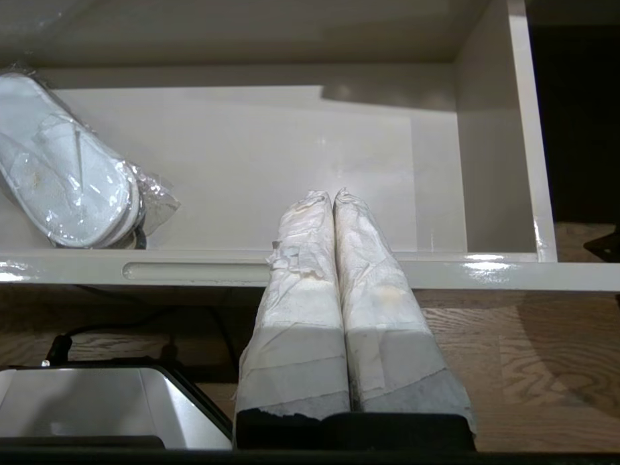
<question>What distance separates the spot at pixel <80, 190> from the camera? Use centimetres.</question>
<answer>around 45.7 centimetres</answer>
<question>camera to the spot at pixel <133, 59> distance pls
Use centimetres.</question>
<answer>around 53.6 centimetres</answer>
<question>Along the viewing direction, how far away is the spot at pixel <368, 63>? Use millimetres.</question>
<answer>around 546 millimetres</answer>
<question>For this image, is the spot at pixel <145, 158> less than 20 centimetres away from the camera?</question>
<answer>no</answer>
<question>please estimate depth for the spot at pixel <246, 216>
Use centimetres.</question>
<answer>around 50.4 centimetres</answer>
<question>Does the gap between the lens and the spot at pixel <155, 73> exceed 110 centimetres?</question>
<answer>no</answer>
